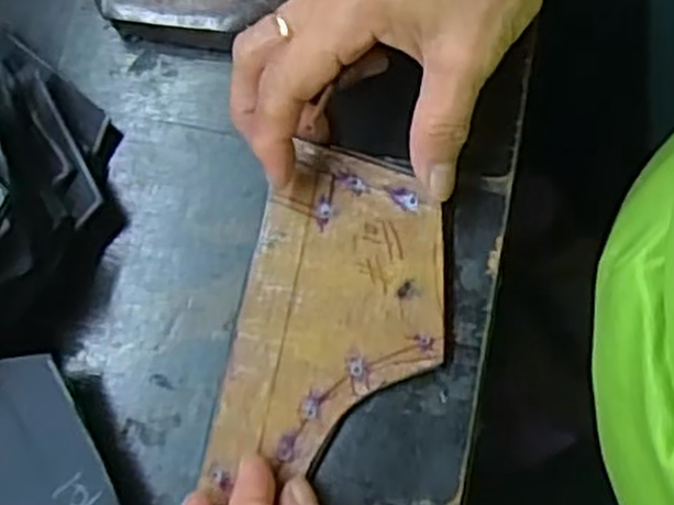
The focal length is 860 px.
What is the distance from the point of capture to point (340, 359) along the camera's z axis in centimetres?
34.1

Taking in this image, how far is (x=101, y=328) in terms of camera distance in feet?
1.183

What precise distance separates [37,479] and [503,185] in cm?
21.0

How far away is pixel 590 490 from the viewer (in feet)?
1.477

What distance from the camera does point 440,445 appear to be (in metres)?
0.334

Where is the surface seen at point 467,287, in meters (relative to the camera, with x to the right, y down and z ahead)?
(0.053, 0.014, 0.346)

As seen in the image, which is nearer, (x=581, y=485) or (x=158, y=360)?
(x=158, y=360)

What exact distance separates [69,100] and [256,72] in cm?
9.3

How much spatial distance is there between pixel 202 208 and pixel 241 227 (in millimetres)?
19

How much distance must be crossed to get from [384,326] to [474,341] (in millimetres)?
36

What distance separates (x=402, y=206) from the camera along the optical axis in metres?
0.349

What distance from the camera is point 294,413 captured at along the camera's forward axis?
0.338 meters

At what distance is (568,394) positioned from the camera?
101.5 centimetres

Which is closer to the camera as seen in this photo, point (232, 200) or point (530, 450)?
point (232, 200)

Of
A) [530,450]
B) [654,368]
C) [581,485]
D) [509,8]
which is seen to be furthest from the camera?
[530,450]

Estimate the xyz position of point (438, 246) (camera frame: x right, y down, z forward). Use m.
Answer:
(0.041, -0.003, 0.342)

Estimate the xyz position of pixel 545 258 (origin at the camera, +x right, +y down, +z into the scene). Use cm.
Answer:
(23.0, 0.5, 93.9)

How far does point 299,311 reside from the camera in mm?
347

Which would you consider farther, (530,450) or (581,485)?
(530,450)

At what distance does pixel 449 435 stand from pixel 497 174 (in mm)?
106

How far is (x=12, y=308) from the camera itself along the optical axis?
1.162 ft

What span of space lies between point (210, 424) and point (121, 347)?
5.0 centimetres

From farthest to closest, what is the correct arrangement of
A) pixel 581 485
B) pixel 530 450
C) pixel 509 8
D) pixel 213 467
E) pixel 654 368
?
pixel 530 450 → pixel 581 485 → pixel 654 368 → pixel 213 467 → pixel 509 8
